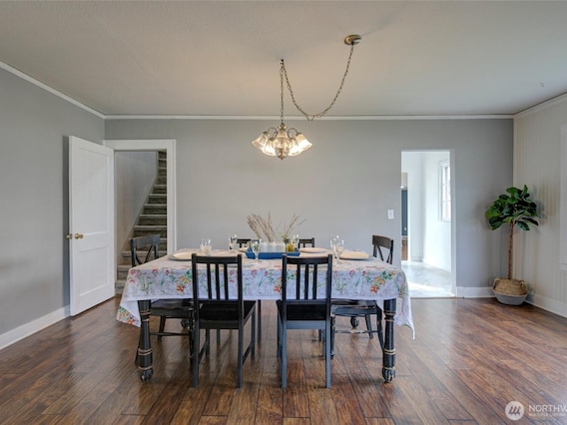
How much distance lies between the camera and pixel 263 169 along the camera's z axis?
15.3ft

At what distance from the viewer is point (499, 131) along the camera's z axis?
467 centimetres

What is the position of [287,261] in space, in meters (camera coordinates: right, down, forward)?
(0.03, 0.33, 2.18)

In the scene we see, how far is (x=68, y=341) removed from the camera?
9.92 feet

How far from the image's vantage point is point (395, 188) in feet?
15.3

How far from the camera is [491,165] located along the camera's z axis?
15.4 feet

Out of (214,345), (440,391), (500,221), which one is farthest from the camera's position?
(500,221)

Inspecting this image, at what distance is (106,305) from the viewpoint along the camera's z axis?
4.12 m

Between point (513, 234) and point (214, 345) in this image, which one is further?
point (513, 234)

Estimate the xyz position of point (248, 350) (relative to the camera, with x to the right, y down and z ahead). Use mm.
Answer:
(-285, 1109, 2626)

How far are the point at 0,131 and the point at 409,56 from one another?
3663 mm

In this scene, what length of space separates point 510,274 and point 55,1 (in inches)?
222

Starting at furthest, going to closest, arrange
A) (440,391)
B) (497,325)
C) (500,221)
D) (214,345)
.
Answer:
(500,221), (497,325), (214,345), (440,391)

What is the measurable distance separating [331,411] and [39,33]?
336 centimetres

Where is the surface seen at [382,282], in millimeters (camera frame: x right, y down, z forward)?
(699, 497, 2328)

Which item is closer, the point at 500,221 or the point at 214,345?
the point at 214,345

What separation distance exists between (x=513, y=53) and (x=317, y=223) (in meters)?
2.79

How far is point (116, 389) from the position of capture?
2.23 m

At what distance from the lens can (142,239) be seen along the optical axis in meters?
2.90

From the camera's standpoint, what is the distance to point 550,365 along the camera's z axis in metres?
2.63

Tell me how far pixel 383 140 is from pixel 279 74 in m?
2.12

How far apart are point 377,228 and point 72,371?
3.79 meters

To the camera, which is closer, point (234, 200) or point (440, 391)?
point (440, 391)
